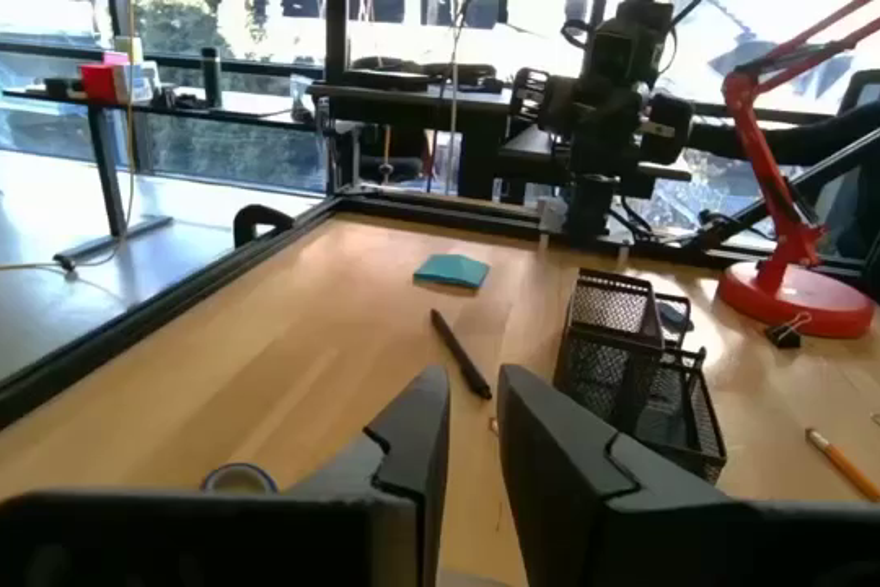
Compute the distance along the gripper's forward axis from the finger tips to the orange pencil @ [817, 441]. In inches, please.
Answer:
9 inches
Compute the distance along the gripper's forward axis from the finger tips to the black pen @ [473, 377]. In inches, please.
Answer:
11 inches
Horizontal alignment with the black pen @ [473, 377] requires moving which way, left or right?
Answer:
Right
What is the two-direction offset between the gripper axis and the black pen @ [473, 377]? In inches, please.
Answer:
Right: 1 inch, then down: 6 inches
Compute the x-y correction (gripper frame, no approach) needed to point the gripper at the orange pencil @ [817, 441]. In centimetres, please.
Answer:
Right: 28 centimetres, then down: 17 centimetres
